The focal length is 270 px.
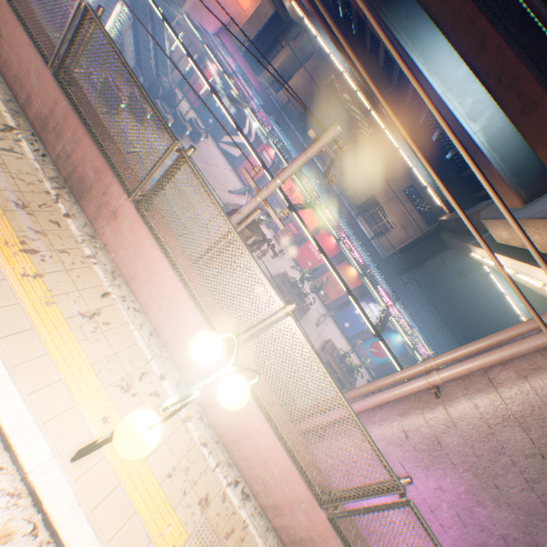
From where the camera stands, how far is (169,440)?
12.2 feet

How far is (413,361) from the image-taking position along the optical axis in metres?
23.6

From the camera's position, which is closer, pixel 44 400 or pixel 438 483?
pixel 44 400

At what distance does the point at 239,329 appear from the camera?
3697 millimetres

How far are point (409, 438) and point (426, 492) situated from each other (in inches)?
40.2

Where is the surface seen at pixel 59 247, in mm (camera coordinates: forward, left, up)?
(3990, 3124, 380)

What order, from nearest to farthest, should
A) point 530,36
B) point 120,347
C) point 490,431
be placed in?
1. point 120,347
2. point 490,431
3. point 530,36

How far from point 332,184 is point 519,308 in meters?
27.8

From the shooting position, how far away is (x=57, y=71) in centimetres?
419

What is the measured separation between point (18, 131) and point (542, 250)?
14.5 meters

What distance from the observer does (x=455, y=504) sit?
15.1 feet

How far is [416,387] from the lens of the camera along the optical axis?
4.89 metres

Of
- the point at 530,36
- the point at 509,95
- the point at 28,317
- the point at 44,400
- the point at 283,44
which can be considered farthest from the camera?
the point at 283,44

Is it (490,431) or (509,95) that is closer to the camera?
(490,431)

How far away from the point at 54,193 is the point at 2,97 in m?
2.02

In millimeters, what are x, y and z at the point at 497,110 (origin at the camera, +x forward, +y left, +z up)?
(10688, -8767, 6362)

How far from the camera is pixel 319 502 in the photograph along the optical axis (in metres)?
3.62

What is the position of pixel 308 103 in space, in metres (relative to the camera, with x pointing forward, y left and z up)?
(45.38, -5.74, 28.15)

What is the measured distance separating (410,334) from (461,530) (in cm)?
2201

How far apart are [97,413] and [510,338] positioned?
20.7 feet

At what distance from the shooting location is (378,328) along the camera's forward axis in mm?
12594

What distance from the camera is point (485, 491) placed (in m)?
4.37

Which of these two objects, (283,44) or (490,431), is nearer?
(490,431)
